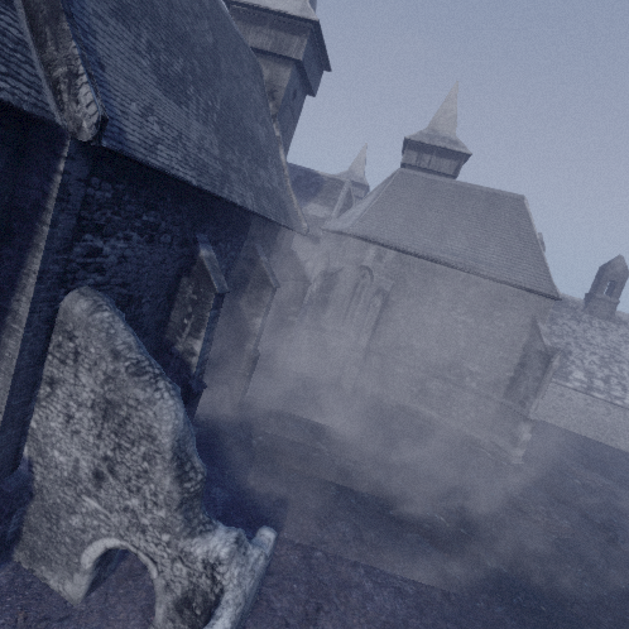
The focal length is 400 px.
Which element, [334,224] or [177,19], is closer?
[177,19]

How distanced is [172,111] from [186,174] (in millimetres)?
1608

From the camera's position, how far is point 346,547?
10.0m

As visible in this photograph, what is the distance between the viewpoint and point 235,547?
6065 mm

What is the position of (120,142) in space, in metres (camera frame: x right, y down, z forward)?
(-2.87, -2.56, 5.67)

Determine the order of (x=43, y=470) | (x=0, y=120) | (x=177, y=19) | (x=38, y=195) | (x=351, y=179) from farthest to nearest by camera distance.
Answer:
1. (x=351, y=179)
2. (x=177, y=19)
3. (x=43, y=470)
4. (x=38, y=195)
5. (x=0, y=120)

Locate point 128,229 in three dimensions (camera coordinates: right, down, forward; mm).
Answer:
(-3362, -1548, 7005)

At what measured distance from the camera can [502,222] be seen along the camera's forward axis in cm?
2072

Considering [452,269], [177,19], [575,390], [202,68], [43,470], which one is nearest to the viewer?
[43,470]

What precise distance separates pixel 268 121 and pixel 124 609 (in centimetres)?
1629

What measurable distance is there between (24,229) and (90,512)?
173 inches

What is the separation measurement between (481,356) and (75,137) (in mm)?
18609

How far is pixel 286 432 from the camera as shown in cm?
1450

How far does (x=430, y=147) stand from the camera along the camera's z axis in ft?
88.8

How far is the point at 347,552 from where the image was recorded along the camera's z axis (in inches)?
388

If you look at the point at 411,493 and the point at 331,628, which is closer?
the point at 331,628

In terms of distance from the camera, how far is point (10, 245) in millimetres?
5491

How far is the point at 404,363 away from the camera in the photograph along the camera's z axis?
20.6 metres

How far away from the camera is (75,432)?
6207 millimetres

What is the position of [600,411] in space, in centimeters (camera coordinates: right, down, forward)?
(1922, 640, 2902)

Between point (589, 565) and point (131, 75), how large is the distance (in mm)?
17671

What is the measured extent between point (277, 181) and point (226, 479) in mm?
11164

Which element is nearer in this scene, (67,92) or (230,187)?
(67,92)
